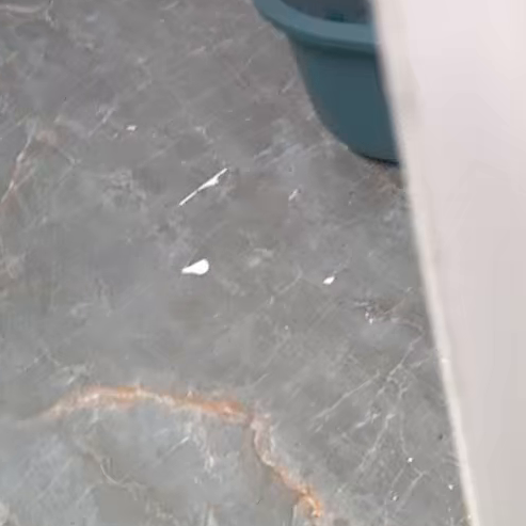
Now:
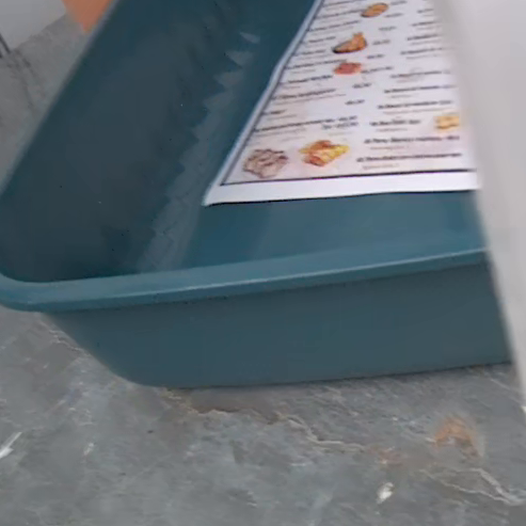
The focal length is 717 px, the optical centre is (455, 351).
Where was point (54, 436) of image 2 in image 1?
[260, 178]
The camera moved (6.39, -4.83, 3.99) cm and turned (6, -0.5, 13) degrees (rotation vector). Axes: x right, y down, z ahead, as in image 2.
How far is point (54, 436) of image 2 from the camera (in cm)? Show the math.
Match in image 1: (260, 178)
Lens distortion: small, but non-square pixels can throw off triangulation
Estimated depth ≈ 28.1 cm
